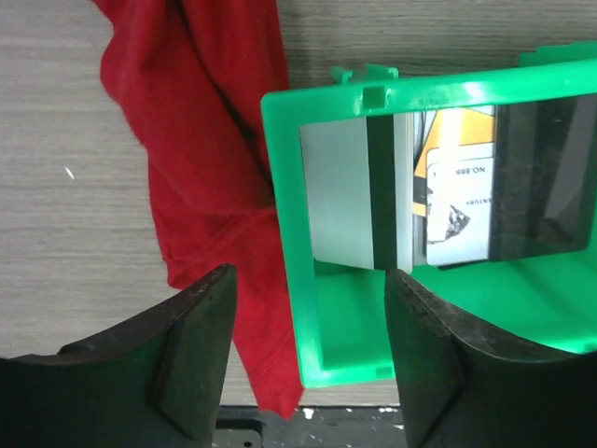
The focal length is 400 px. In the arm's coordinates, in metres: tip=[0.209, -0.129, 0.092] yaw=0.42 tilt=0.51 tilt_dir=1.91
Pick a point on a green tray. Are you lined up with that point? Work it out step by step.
Green tray: pixel (556, 298)
Where the gripper would land: (309, 272)
Error right in the image ≈ 0.120 m
Error up in the image ≈ -0.031 m
Image right, in the arm's axes = (cos(yaw), sin(yaw)) = (cos(0.42), sin(0.42)) = (0.913, 0.408)
Image up, in the arm's axes = (-sin(yaw), cos(yaw)) = (-0.408, 0.913)
Move = error right × image right + error up × image up = 0.120 × (0.913, 0.408) + (-0.031) × (-0.408, 0.913) = (0.122, 0.021) m
Target = tip + move = (0.209, -0.129) + (0.122, 0.021) = (0.331, -0.108) m
Length of the move = √(0.122² + 0.021²) = 0.124 m
Lined up (within 0.02 m)? 0.124 ≥ 0.02, so no
